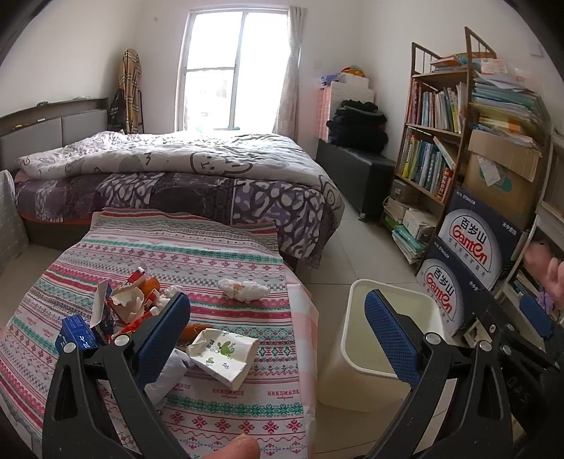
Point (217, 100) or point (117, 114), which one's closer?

point (117, 114)

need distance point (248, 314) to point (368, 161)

about 120 cm

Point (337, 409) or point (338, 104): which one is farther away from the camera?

point (338, 104)

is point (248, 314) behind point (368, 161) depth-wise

no

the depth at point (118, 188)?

about 58 cm

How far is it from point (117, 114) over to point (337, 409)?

about 292 cm

